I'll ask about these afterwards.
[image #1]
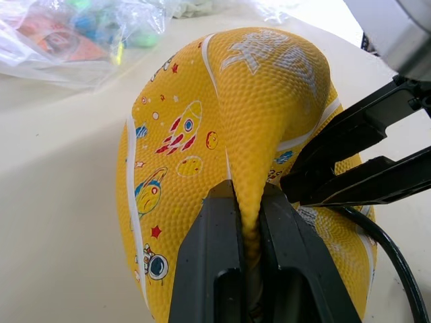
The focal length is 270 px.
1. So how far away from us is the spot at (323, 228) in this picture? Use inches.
5.3 inches.
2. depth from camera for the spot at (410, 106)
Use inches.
4.6 inches.
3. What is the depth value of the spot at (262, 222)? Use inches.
2.7 inches.
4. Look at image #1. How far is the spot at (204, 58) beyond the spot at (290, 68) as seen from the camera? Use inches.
1.2 inches.
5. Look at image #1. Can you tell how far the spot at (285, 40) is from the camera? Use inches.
4.0 inches.
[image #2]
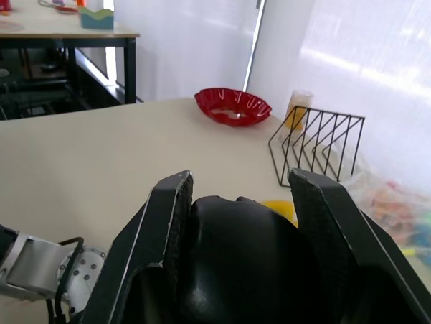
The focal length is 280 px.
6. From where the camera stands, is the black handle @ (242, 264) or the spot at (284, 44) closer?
The black handle @ (242, 264).
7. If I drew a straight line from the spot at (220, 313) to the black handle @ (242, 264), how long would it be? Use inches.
0.5 inches.
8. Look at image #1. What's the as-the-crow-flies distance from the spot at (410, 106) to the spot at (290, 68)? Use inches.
2.6 inches.
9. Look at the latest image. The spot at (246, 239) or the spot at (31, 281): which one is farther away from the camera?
The spot at (31, 281).
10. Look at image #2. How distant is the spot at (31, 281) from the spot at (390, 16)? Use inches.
34.7 inches.
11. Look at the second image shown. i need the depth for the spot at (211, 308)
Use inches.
2.5 inches.
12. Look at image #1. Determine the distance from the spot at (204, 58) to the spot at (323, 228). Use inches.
4.0 inches.
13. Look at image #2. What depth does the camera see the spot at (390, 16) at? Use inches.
27.1 inches.
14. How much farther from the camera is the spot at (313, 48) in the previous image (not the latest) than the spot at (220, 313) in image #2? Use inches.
1.9 inches.
